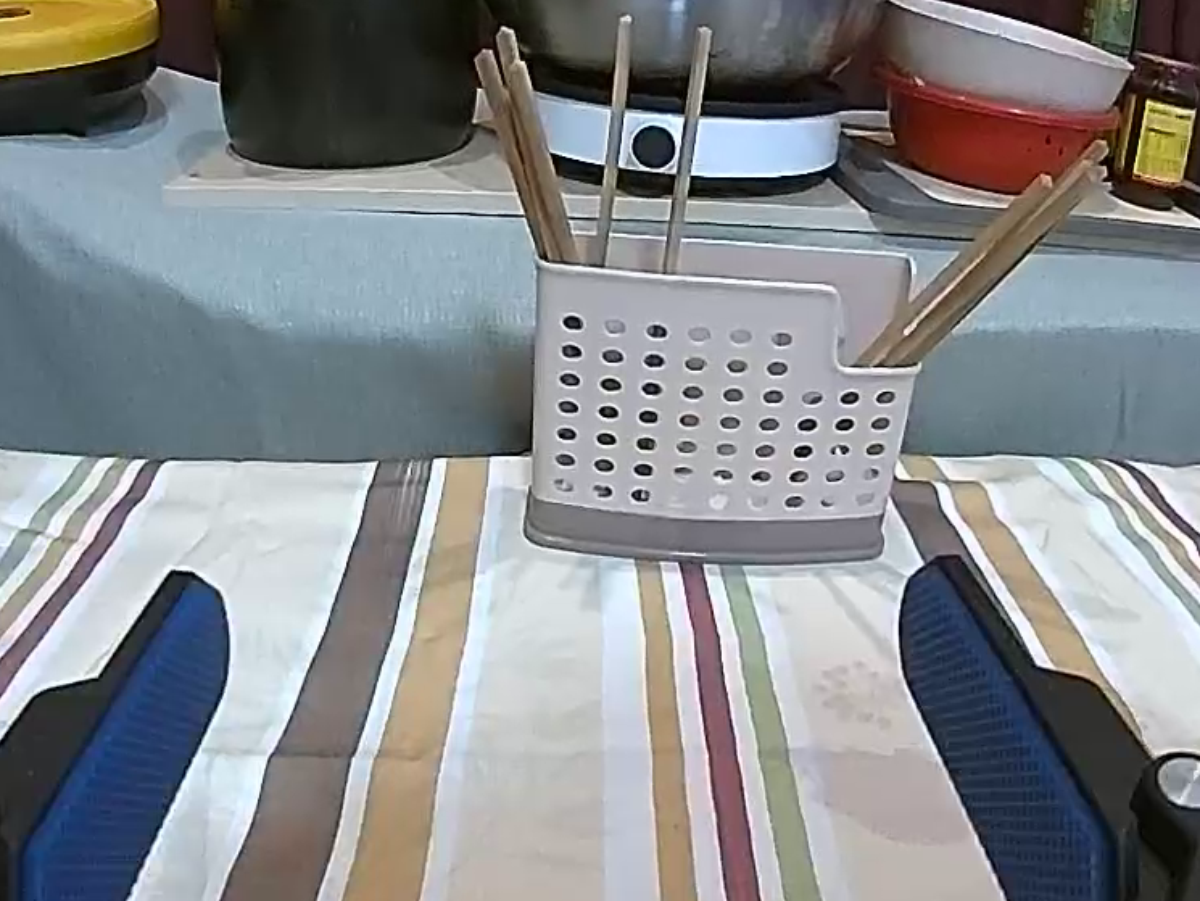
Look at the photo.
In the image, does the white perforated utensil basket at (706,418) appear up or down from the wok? down
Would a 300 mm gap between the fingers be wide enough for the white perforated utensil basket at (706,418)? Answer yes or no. Yes
